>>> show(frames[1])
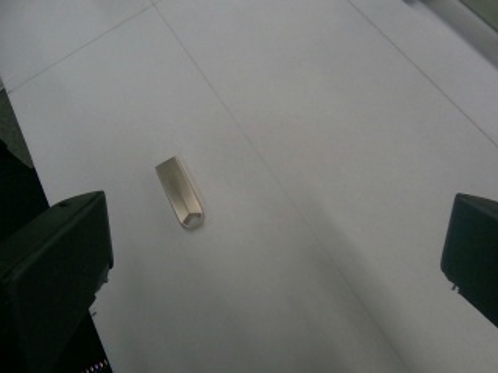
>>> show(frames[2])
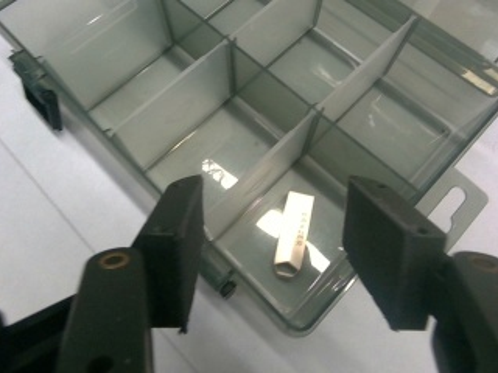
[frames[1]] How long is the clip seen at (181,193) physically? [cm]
3.6 cm

